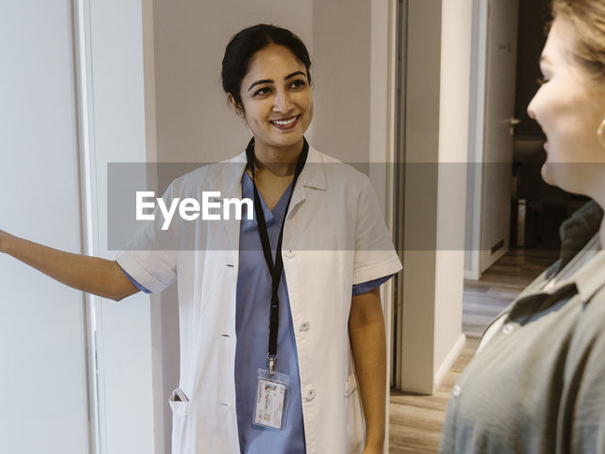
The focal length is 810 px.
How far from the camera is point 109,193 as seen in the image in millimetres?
1844

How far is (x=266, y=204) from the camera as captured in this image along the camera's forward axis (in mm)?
1704

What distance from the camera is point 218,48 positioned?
6.90 feet

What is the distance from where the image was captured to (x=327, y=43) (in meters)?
2.73

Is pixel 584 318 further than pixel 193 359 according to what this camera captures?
No

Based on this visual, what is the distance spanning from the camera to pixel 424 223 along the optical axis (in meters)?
3.83

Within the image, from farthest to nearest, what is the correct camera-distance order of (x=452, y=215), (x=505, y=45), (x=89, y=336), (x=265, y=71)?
1. (x=505, y=45)
2. (x=452, y=215)
3. (x=89, y=336)
4. (x=265, y=71)

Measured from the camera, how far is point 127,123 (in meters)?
1.80

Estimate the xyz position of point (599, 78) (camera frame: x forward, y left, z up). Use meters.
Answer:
(0.91, -0.33, 0.17)

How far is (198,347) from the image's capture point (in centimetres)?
164

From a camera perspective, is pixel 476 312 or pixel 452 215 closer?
pixel 452 215

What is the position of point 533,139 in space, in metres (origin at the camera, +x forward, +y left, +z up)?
(7.33, -2.08, 0.79)

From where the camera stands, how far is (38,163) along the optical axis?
5.91 feet

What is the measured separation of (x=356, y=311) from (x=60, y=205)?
0.70 m

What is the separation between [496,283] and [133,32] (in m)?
4.65

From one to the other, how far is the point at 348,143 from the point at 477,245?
3.54 metres

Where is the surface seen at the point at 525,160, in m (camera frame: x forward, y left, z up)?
(7.47, -2.04, 0.61)

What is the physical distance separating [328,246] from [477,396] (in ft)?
2.36

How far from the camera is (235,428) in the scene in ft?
5.43

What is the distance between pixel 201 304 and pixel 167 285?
13 cm

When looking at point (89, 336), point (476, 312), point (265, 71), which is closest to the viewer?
point (265, 71)

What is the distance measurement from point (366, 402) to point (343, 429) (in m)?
0.11

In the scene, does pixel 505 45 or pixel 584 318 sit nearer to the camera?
pixel 584 318
